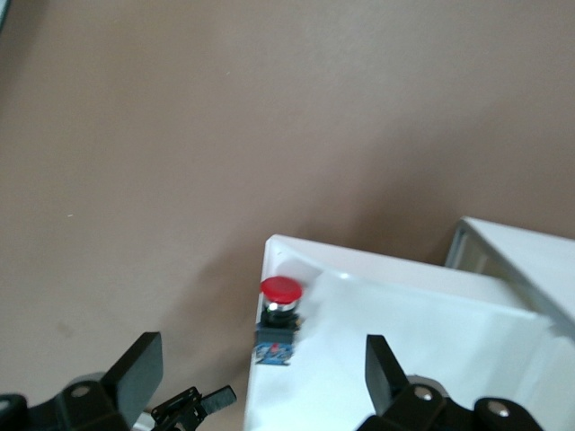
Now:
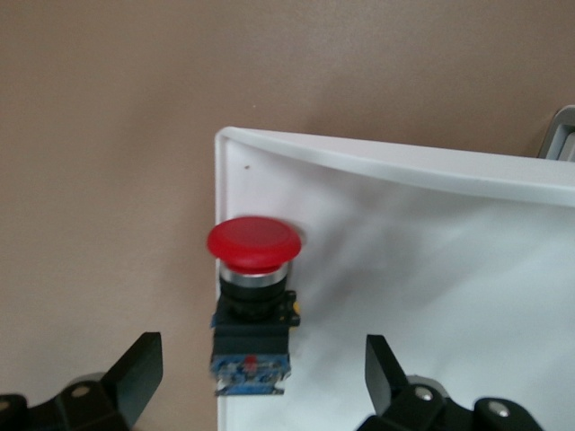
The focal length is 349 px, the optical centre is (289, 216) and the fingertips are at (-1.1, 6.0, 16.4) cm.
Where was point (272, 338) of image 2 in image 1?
[285, 336]
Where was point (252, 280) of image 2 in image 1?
[279, 307]
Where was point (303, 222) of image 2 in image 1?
[304, 280]
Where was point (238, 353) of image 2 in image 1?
[269, 342]
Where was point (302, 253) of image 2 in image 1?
[303, 296]
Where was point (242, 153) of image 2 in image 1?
[278, 246]
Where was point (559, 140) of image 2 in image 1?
[455, 240]
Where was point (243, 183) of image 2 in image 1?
[277, 260]
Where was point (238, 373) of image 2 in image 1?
[268, 352]
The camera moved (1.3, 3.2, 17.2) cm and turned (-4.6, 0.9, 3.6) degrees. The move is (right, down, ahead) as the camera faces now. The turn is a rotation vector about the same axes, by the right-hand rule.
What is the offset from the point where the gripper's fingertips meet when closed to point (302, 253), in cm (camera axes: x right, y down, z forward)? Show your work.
In image 1: (303, 296)
Lens distortion: small
Without the rotation = (303, 296) rotated by (4.6, -0.9, -3.6) degrees = (301, 266)
Shift in y = 266 - 253 = 13 px
Pixels from centre = 266 - 216 = 50 px
Depth = (focal length * move down - pixels from centre * move ahead) / shift = (349 * 3.2 - 50 * 17.2) / 13 = (1116.8 - 860) / 13 = 256.8 / 13 = 19.8 cm
Right of the camera = (x - centre x) * depth / focal length = (302 - 289) * 19.8 / 349 = 0.7 cm
Down from the camera = (y - centre y) * depth / focal length = (253 - 216) * 19.8 / 349 = 2.1 cm
Offset = (right, down, depth) - fingertips = (0.7, 2.1, 19.8) - (-1.1, 6.0, 16.4) = (1.8, -3.9, 3.4) cm
Would the fingertips close on that exact spot? no
